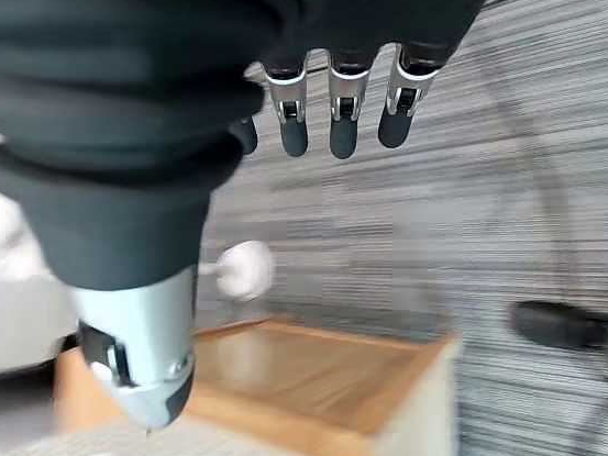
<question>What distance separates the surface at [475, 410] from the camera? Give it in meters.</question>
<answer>I'd estimate 0.542 meters.</answer>
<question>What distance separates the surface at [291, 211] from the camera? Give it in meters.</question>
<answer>I'd estimate 0.751 meters.</answer>
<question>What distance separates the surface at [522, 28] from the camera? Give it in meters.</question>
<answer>I'd estimate 0.554 meters.</answer>
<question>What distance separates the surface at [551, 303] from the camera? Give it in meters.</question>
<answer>I'd estimate 0.503 meters.</answer>
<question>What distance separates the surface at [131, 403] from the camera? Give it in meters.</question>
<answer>I'd estimate 0.065 meters.</answer>
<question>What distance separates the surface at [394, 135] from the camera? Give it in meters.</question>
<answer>I'd estimate 0.184 meters.</answer>
